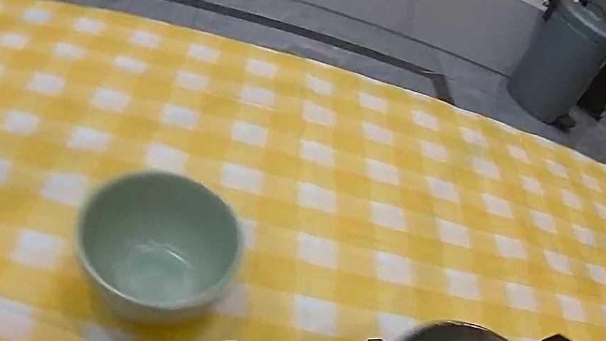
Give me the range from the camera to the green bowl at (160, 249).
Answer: Approximately 310 millimetres.
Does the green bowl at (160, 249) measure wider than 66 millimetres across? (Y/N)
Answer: Y
